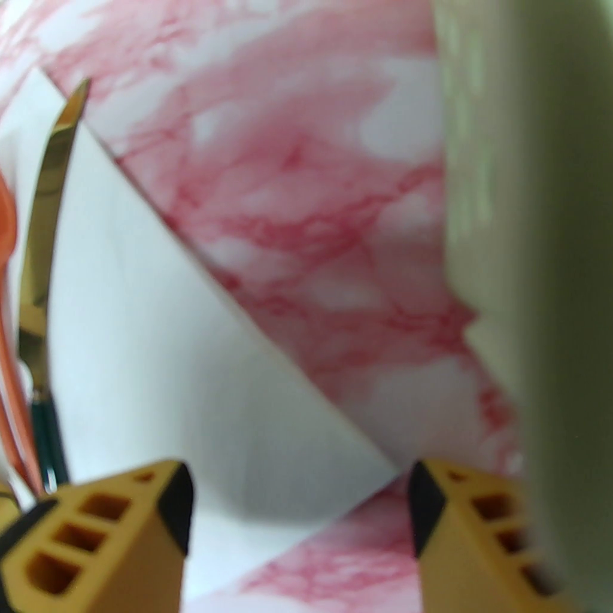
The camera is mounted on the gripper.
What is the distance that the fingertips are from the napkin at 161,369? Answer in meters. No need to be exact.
It measures 0.05 meters.
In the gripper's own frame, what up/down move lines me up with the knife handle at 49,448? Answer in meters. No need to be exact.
Go 0.02 meters down.
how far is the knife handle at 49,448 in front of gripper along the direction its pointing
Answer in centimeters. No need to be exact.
The knife handle at 49,448: 2 centimeters.
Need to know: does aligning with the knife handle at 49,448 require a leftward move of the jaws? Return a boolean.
True
